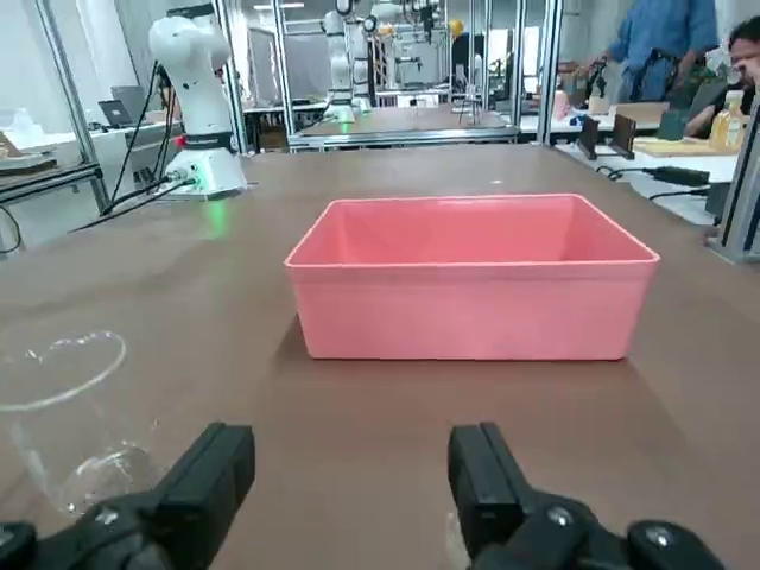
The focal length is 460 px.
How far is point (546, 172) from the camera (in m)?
1.227
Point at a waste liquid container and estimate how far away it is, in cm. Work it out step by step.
Pixel: (468, 315)
Endpoints: (290, 277), (651, 277)
Span in the image = 651 - 290 = 361 px
True span: about 30.3 cm
Depth = focal length * true span / span in the image = 460 * 30.3 / 361 = 38.6 cm
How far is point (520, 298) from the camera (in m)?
0.394
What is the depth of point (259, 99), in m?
5.723
